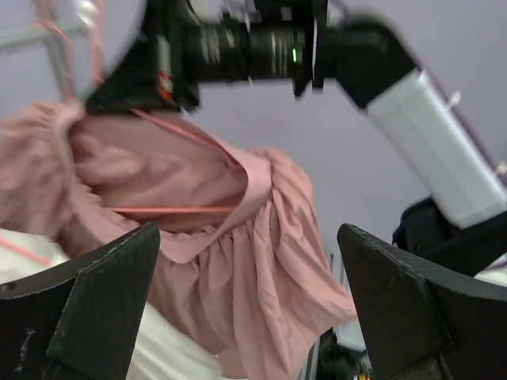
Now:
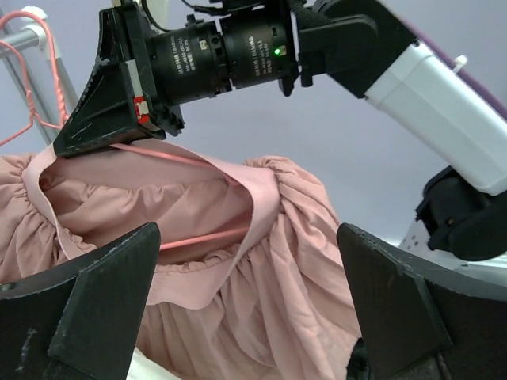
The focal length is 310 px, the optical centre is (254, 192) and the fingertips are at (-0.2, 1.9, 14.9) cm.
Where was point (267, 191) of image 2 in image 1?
[261, 177]
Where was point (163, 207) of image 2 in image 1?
[166, 175]
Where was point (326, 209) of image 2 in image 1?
[308, 204]
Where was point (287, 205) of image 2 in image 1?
[276, 194]
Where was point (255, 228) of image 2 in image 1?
[243, 208]
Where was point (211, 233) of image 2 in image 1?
[204, 206]
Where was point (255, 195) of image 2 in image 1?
[250, 179]
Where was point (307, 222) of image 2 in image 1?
[291, 212]
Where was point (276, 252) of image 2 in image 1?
[257, 233]
